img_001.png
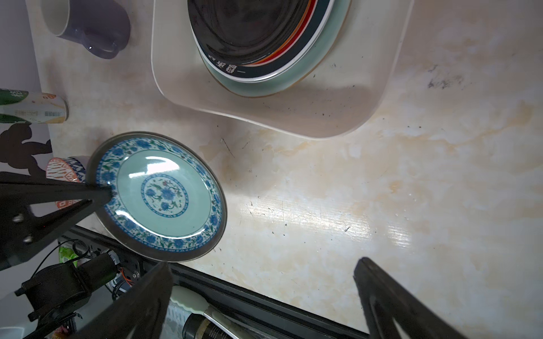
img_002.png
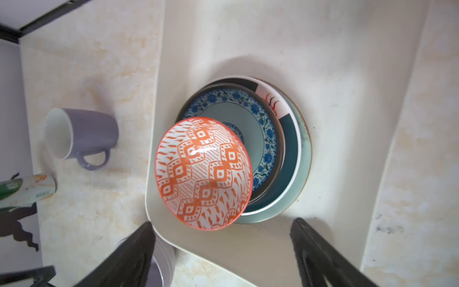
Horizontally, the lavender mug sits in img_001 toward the left.
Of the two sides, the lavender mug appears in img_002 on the left.
